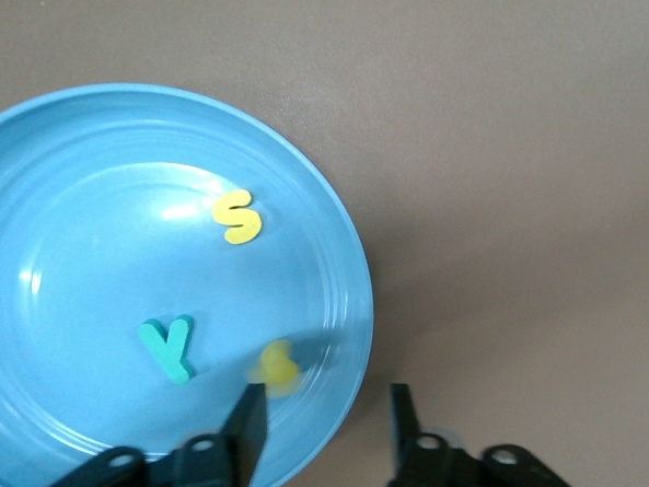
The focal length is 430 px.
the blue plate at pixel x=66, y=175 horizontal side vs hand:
left
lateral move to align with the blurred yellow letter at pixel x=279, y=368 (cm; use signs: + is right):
-2.6
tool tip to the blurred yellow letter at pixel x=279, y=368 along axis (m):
0.042
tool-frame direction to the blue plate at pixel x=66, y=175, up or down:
up
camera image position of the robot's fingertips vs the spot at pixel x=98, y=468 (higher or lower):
higher
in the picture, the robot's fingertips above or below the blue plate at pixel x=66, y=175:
below
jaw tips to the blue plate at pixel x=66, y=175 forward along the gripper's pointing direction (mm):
29
